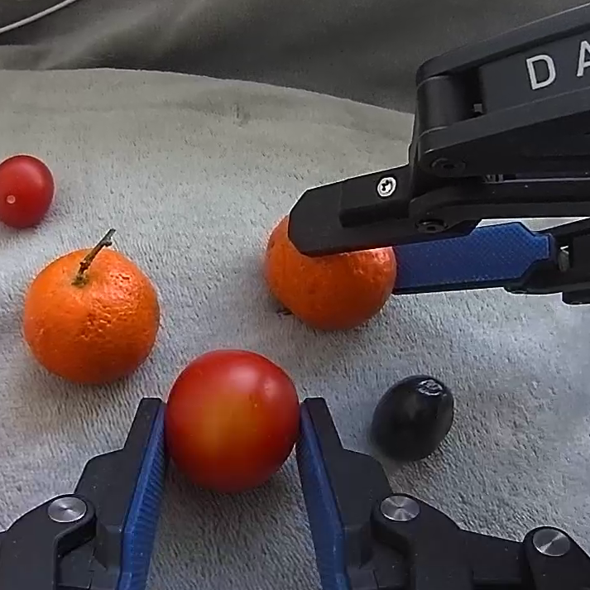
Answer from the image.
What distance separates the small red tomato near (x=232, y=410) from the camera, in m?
About 0.106 metres from the camera.
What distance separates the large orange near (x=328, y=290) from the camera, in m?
About 0.145 metres from the camera.
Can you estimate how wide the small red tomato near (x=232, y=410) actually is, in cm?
Something like 3.0 centimetres.
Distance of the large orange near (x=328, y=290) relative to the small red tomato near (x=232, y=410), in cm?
It's about 5.4 centimetres.
